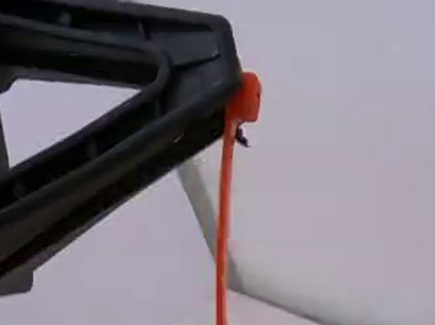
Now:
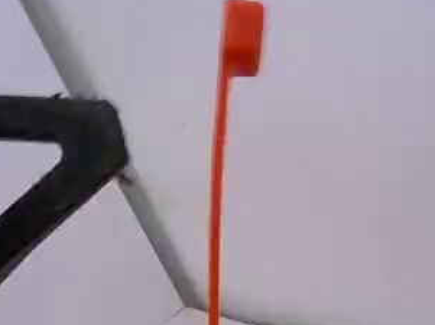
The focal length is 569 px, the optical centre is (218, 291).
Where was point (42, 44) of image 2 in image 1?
hidden
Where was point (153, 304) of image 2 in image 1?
[194, 282]
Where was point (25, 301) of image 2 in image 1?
[69, 266]
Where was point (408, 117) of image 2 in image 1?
out of view
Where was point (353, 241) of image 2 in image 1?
[412, 238]
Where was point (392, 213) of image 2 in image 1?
out of view
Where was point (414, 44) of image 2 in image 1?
out of view
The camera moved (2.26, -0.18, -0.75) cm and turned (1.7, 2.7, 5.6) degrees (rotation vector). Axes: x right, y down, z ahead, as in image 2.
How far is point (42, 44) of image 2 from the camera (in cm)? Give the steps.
Same point in image 1: hidden, so can't triangulate
Depth by eye ≈ 75.5 cm
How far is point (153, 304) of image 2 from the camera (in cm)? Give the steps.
Same point in image 1: (194, 282)
Lens distortion: small
With the camera's turn undone = (194, 282) rotated by (-1.7, -2.7, -5.6) degrees = (167, 303)
Parallax in x = 167 - 153 = 14 px
Pixels from centre = 167 - 218 = -51 px
Depth = (focal length * move right - pixels from centre * move ahead) / parallax = (569 * 2.26 - (-51) * (-0.75)) / 14 = (1285.94 - 38.25) / 14 = 1247.69 / 14 = 89.1 cm
